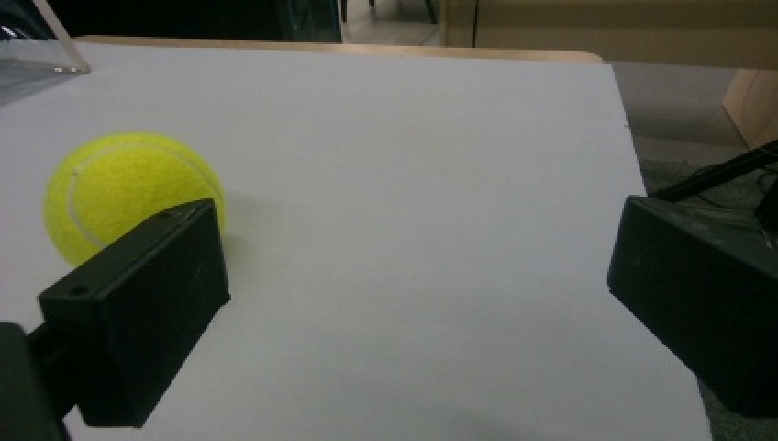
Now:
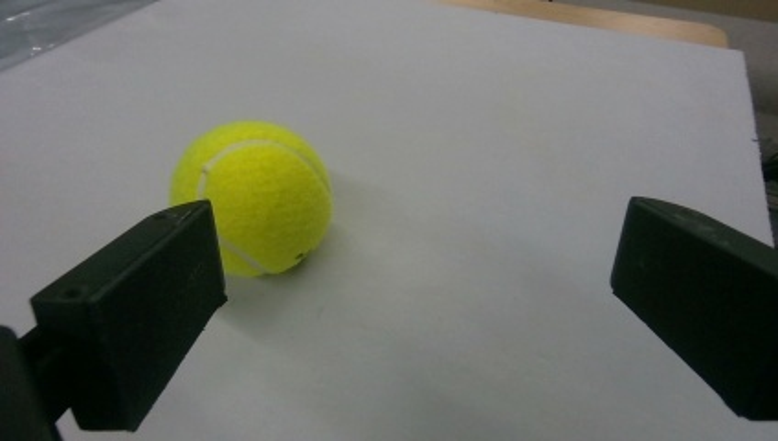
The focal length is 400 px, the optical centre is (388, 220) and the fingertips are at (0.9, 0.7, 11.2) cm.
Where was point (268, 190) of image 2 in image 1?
[143, 185]
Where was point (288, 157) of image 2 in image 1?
[167, 156]
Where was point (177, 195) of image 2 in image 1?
[48, 203]
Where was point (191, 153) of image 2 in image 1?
[64, 159]
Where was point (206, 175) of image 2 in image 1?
[76, 177]
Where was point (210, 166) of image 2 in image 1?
[80, 168]
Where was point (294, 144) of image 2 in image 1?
[175, 148]
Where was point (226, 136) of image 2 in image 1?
[101, 142]
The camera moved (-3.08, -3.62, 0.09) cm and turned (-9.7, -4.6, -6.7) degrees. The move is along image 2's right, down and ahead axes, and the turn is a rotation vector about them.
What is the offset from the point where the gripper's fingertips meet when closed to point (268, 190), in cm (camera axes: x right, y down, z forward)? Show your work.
Match in image 1: (143, 185)
Lens distortion: small
With the camera's turn undone = (143, 185) rotated by (9.7, 4.6, 6.7) degrees = (187, 92)
Disparity in y = 92 − 190 = -98 px
Pixels from centre = 92 − 220 = -128 px
Depth = (focal length × move down − pixels from centre × move ahead) / disparity = (400 × (-3.62) − (-128) × 0.09) / (-98) = (-1448 − (-11.52)) / (-98) = -1436.48 / (-98) = 14.7 cm
Right of the camera = (x − centre x) × depth / focal length = (268 − 388) × 14.7 / 400 = -4.4 cm
Down from the camera = (y − centre y) × depth / focal length = (190 − 220) × 14.7 / 400 = -1.1 cm
Offset = (right, down, depth) − fingertips = (-4.4, -1.1, 14.7) − (0.9, 0.7, 11.2) = (-5.3, -1.8, 3.5) cm
Would the fingertips close on that exact spot? no
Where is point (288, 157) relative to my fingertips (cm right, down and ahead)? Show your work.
Match in image 1: (167, 156)
Lens distortion: small
With the camera's turn undone = (167, 156) rotated by (9.7, 4.6, 6.7) degrees = (211, 64)
Disparity in y = 64 − 157 = -93 px
Pixels from centre = 64 − 220 = -156 px
Depth = (focal length × move down − pixels from centre × move ahead) / disparity = (400 × (-3.62) − (-156) × 0.09) / (-93) = (-1448 − (-14.04)) / (-93) = -1433.96 / (-93) = 15.4 cm
Right of the camera = (x − centre x) × depth / focal length = (288 − 388) × 15.4 / 400 = -3.9 cm
Down from the camera = (y − centre y) × depth / focal length = (157 − 220) × 15.4 / 400 = -2.4 cm
Offset = (right, down, depth) − fingertips = (-3.9, -2.4, 15.4) − (0.9, 0.7, 11.2) = (-4.8, -3.1, 4.2) cm
Would the fingertips close on that exact spot? no
